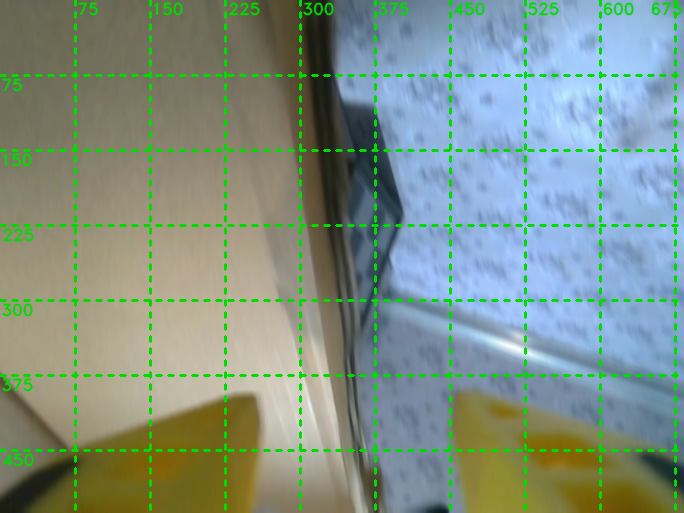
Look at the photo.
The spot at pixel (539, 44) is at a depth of 289 millimeters.
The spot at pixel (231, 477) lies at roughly 74 millimeters from the camera.
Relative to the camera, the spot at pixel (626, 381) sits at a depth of 645 millimeters.
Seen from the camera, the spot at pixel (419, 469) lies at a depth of 675 millimeters.
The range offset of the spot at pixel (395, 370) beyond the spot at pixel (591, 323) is 173 millimeters.
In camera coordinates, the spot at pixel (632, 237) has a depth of 409 millimeters.
